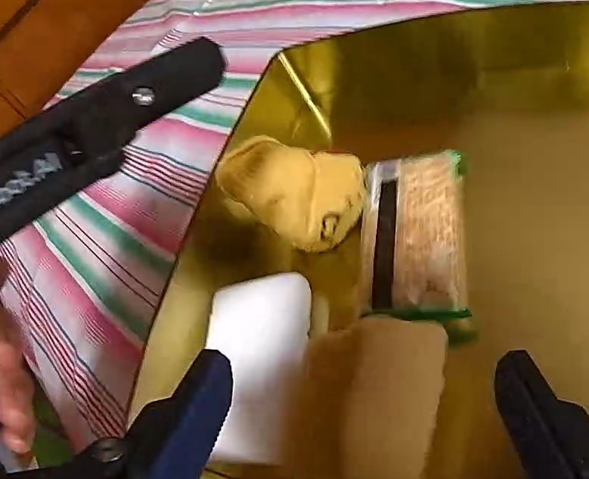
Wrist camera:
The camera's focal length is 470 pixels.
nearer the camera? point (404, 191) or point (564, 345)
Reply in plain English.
The nearer to the camera, of point (404, 191) and point (564, 345), is point (564, 345).
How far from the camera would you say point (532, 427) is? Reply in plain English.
Point (532, 427) has a depth from the camera of 77 millimetres.
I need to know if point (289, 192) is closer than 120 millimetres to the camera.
No.
